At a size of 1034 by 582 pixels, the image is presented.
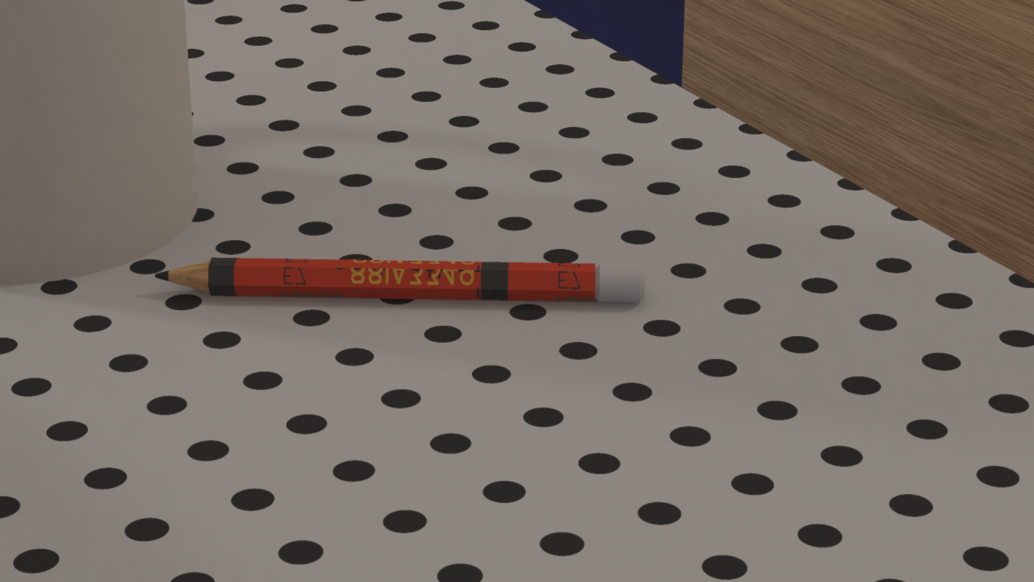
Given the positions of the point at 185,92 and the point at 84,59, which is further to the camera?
the point at 185,92

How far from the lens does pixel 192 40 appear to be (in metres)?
0.662

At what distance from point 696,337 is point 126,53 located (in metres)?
0.142

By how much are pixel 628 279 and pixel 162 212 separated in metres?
0.113

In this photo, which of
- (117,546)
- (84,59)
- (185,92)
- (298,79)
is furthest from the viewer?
(298,79)

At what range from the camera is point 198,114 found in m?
0.609

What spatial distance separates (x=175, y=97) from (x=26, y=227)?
4.7cm

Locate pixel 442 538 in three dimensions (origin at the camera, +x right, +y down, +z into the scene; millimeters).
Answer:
(-14, 46, 418)

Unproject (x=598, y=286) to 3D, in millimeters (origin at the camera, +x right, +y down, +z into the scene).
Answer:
(18, -1, 502)

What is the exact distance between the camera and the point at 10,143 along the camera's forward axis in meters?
0.499

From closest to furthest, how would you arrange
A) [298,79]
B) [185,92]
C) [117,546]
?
[117,546]
[185,92]
[298,79]

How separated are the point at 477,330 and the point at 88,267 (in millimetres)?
94

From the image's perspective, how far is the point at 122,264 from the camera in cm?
52.4

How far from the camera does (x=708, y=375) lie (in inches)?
18.71

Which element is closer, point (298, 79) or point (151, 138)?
point (151, 138)

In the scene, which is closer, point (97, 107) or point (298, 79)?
point (97, 107)

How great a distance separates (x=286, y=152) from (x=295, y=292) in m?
0.088

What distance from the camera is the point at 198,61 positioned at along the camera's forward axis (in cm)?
64.6

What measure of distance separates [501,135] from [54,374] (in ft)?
0.534

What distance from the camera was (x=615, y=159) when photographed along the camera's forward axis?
0.581 meters

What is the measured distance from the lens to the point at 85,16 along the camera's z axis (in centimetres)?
49.5

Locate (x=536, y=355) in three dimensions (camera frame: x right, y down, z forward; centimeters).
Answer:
(0.4, 1.4, 48.3)

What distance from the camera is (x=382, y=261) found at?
0.507 metres
